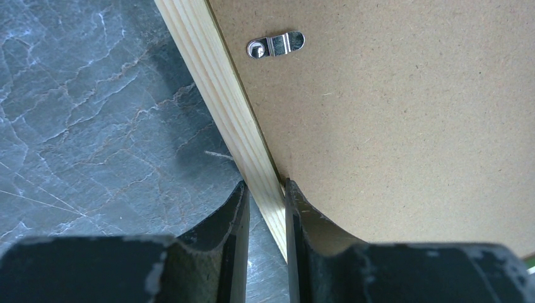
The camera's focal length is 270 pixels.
Q1. Is the closest approach of the TCP's axis to the small metal clip within 1.2 inches? Answer yes or no.
A1. no

